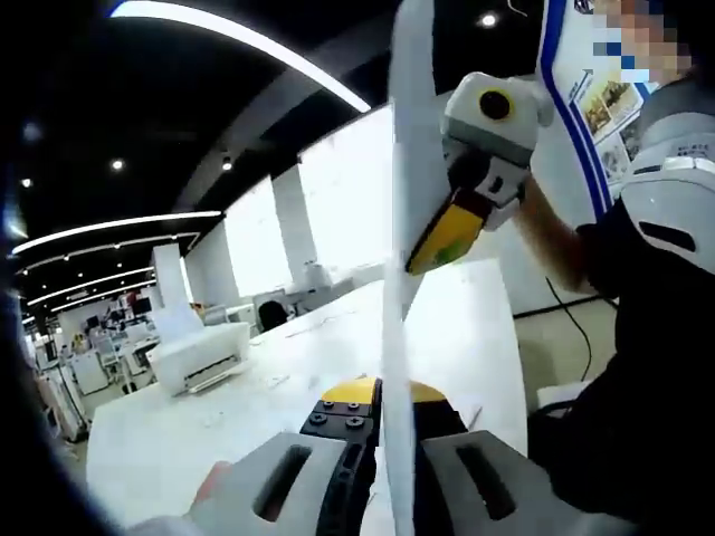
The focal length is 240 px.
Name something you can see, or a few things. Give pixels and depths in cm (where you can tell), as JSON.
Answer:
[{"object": "white printer", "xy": [201, 360], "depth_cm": 58.8}, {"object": "white table", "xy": [201, 430]}]

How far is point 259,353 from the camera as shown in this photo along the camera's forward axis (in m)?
0.800

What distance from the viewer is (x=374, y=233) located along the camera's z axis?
2703 mm

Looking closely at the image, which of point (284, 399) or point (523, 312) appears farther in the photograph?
point (523, 312)

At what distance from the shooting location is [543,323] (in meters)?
1.783

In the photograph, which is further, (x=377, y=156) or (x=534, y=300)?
(x=377, y=156)

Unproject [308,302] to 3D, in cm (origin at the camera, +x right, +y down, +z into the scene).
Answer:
(-82.5, 40.0, 271.2)

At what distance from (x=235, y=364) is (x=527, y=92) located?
969 mm

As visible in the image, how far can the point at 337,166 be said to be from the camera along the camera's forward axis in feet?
9.111

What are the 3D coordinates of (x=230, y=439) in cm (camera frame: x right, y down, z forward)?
(-27.8, 32.2, 28.8)

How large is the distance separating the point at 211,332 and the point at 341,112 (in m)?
3.005

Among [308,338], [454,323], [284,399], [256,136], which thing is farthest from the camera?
[256,136]

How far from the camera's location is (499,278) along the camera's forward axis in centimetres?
103.2

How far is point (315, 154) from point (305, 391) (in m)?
3.127

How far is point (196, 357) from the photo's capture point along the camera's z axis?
56.4 centimetres

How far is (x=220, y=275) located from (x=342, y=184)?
3.605 meters

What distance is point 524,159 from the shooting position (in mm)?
144

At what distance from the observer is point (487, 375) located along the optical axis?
0.366 metres
